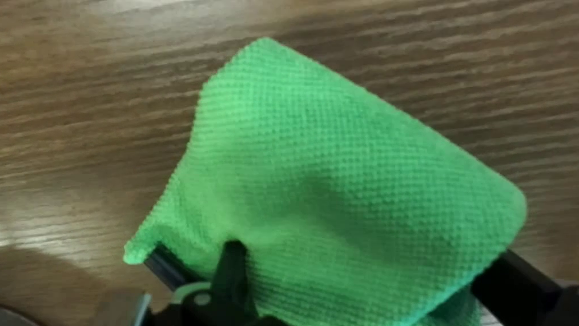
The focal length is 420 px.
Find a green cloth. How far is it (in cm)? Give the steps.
Pixel: (370, 215)
Opposite edges: (188, 146), (469, 283)
Apparent span = √((469 - 188)² + (283 - 146)²) = 313 px
True span ≈ 9.7 cm
Distance = focal length × true span / apparent span = 420 × 9.7 / 313 = 13.0 cm
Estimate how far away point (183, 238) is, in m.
0.15
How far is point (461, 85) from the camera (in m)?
0.14
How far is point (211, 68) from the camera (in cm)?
14.6
